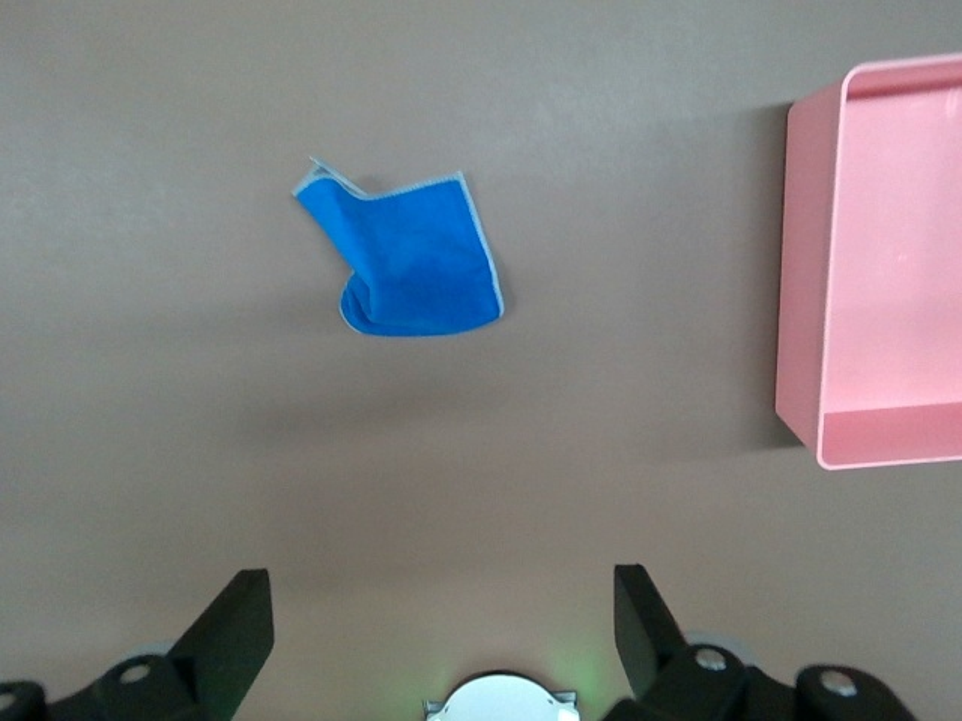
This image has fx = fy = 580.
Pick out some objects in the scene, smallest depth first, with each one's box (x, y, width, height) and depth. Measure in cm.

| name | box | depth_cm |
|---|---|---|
| blue cloth | [293, 161, 211, 175] | 53.5 |
| pink plastic bin | [776, 54, 186, 415] | 57.4 |

